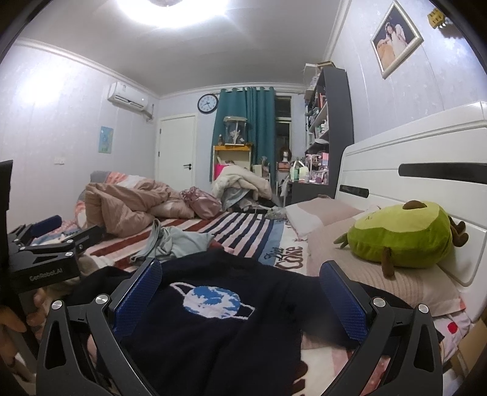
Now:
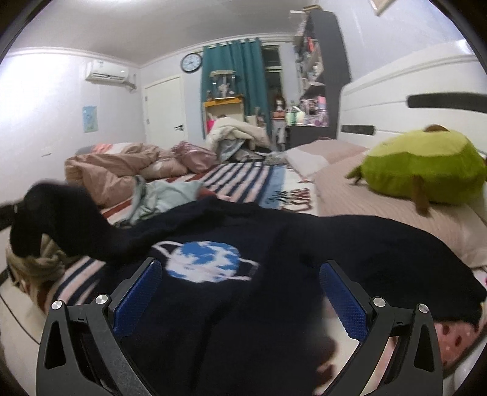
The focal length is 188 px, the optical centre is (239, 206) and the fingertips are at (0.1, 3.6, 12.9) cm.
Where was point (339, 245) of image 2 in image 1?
[317, 299]
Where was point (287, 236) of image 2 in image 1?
[279, 289]
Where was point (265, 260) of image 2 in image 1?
[260, 306]
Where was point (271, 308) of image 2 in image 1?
[262, 340]
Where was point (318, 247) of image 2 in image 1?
[301, 300]
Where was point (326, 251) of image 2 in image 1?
[307, 303]
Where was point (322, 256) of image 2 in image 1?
[306, 306]
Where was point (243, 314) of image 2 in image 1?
[242, 342]
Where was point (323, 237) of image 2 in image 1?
[306, 292]
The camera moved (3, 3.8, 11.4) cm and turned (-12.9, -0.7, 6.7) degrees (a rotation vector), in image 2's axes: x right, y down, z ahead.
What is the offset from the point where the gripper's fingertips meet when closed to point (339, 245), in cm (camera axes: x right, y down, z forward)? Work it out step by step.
In image 1: (317, 299)
Lens distortion: too large to triangulate
Depth by eye ≈ 26.6 cm
Right of the camera ≈ 15.9 cm
Down from the camera ≈ 6.2 cm
From the fingertips = (right, down, depth) − fingertips = (15.9, 6.2, 26.6) − (0.1, 3.6, 12.9) = (15.8, 2.6, 13.7) cm
Would the fingertips close on that exact spot? no
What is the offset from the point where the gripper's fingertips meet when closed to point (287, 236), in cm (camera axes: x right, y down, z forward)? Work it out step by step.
In image 1: (279, 289)
Lens distortion: small
Without the rotation = (279, 289) rotated by (12.9, 0.7, -6.7) degrees = (285, 238)
Shift in x = 285 − 287 = -2 px, too small to triangulate
Depth by eye ≈ 36.0 cm
Right of the camera ≈ 9.5 cm
Down from the camera ≈ 5.9 cm
From the fingertips = (right, down, depth) − fingertips = (9.5, 5.9, 36.0) − (0.1, 3.6, 12.9) = (9.4, 2.3, 23.1) cm
Would the fingertips close on that exact spot? no
